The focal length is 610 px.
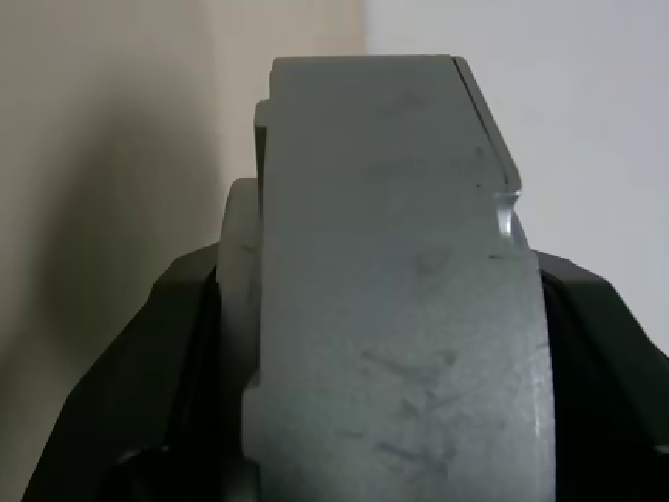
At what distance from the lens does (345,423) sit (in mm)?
59

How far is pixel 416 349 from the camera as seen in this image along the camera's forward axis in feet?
0.201

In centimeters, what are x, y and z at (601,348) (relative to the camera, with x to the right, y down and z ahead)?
(2.9, 1.0, 6.7)

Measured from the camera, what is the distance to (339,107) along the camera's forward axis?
0.252 ft

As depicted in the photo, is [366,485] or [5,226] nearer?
[366,485]

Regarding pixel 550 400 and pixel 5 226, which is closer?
pixel 550 400

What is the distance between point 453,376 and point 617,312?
2.5 centimetres

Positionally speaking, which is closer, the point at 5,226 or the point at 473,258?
the point at 473,258

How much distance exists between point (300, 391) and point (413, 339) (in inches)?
0.48

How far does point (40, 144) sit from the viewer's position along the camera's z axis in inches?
4.08

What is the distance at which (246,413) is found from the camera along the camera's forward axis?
6.0 cm

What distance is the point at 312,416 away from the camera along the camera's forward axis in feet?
0.195

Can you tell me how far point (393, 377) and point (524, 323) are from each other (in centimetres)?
1.5

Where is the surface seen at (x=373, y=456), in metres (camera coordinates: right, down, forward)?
(0.004, 0.019, 0.059)

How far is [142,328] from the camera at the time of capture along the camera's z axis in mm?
69

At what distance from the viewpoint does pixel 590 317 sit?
0.070 metres

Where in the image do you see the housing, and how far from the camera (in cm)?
[391, 332], 6.1 cm
